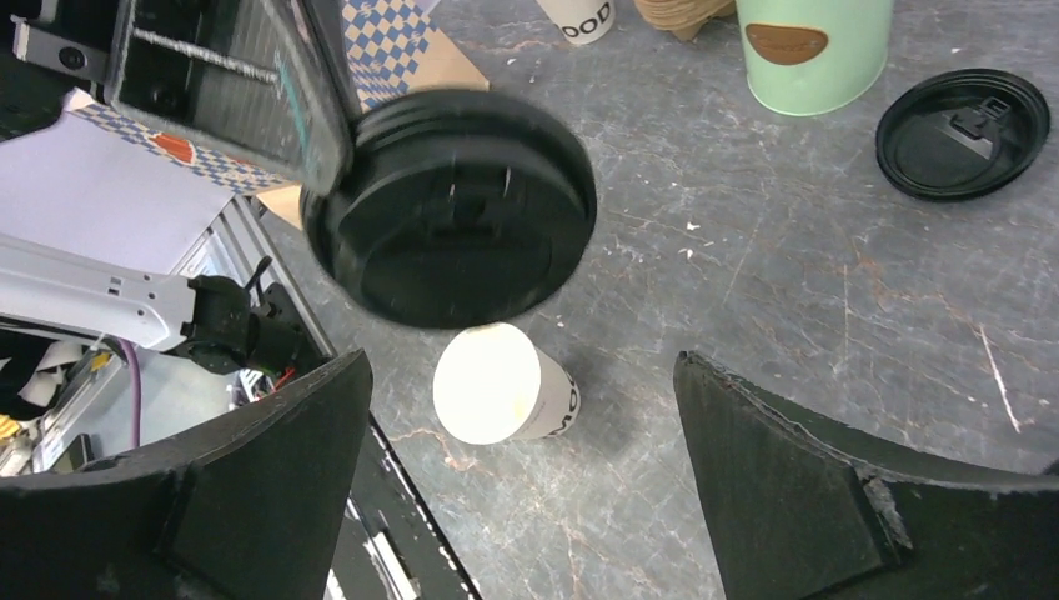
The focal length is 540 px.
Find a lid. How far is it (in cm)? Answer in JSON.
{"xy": [960, 134], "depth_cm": 37.7}
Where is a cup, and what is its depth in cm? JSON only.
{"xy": [505, 390], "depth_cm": 37.7}
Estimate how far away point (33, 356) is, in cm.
80.4
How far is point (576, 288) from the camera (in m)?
0.50
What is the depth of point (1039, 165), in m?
0.37
